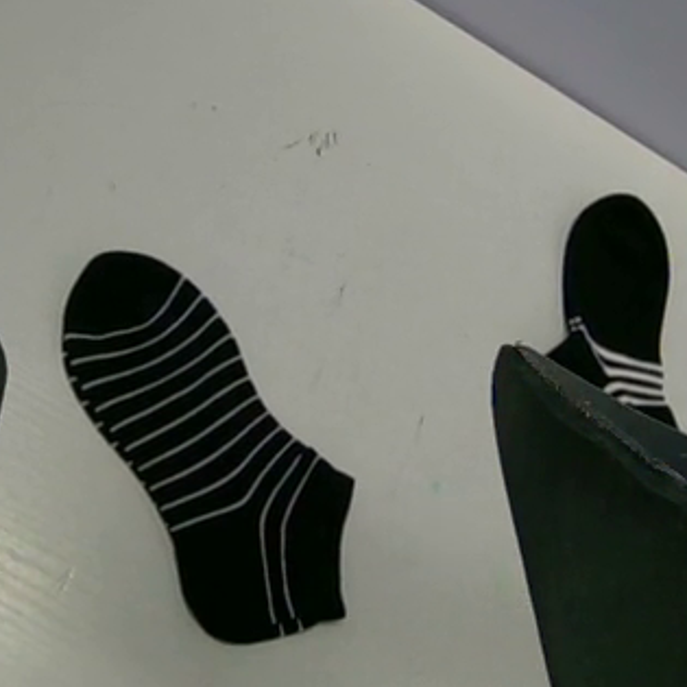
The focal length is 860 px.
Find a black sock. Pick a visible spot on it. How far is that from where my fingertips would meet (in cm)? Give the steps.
Where the fingertips would meet: pixel (246, 360), depth ≈ 14.9 cm
Black sock: pixel (251, 504), depth ≈ 41.2 cm
Forward = object depth − fingertip depth = 41.2 − 14.9 = 26.3 cm
Right of the fingertips ≈ -0.8 cm
Down from the fingertips ≈ 10.1 cm
Straight-line distance = √(forward² + right² + down²) = √(26.3² + (-0.8)² + 10.1²) = 28.2 cm
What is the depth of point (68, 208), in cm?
45.8
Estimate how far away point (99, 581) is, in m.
0.377
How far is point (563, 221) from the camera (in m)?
0.583
